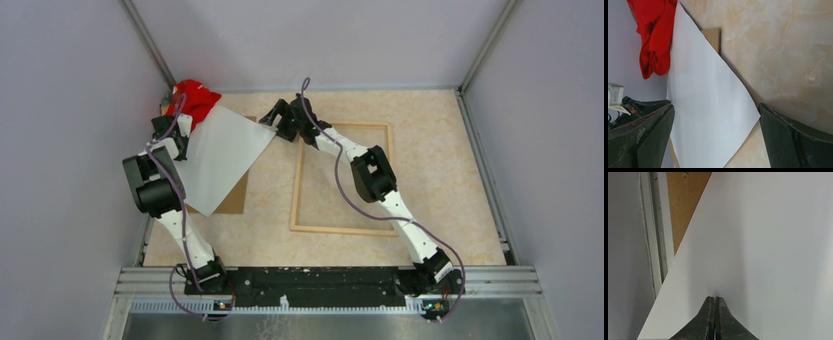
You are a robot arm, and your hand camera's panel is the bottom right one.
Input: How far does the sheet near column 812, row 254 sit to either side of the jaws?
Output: Estimate: 5.2 centimeters to the right.
